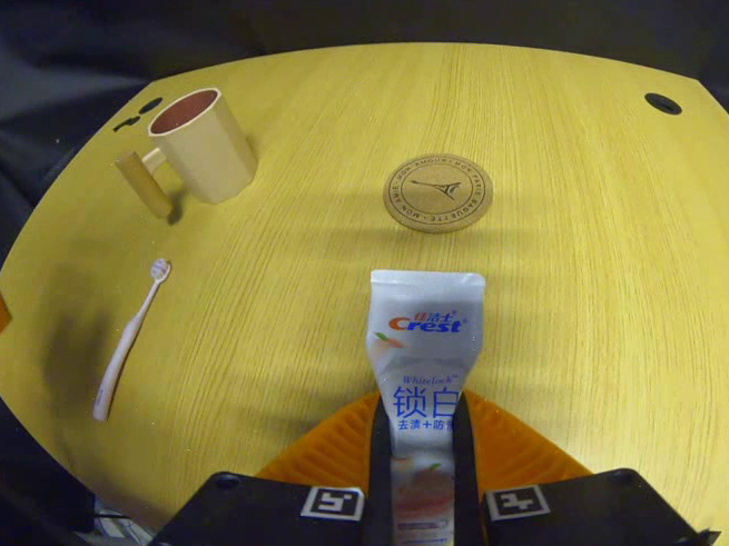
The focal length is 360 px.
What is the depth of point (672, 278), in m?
0.241
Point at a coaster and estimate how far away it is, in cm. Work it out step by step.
Location: (437, 191)
Edge pixels: (384, 193), (492, 193)
Span in the image = 492 - 384 = 108 px
True span: about 9.8 cm
Distance from the camera = focal length * true span / span in the image = 360 * 9.8 / 108 = 32.7 cm
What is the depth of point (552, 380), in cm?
21.1
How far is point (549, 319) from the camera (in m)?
0.238
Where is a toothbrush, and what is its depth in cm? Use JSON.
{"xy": [161, 264], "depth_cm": 28.6}
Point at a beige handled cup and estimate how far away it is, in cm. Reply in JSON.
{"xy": [196, 136], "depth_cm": 26.4}
